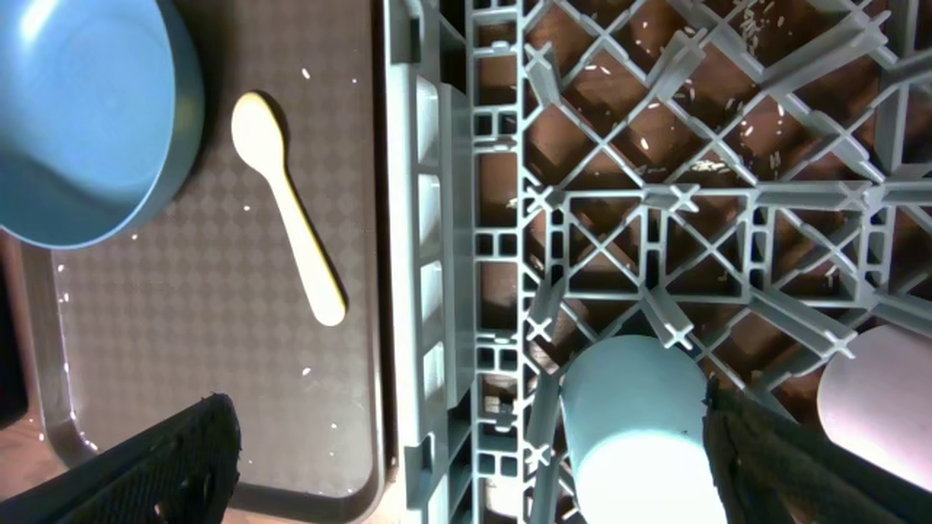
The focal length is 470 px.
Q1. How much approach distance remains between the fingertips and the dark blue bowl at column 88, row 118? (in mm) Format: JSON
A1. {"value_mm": 277}

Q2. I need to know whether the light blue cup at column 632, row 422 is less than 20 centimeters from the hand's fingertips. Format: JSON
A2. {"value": true}

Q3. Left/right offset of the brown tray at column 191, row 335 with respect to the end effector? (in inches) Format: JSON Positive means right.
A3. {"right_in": -7.9}

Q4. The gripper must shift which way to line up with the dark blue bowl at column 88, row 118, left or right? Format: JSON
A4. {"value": "left"}

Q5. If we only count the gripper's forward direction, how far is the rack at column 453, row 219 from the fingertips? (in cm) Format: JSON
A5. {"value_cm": 15.5}

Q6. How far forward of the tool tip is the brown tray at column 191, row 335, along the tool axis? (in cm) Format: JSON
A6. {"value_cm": 21.8}

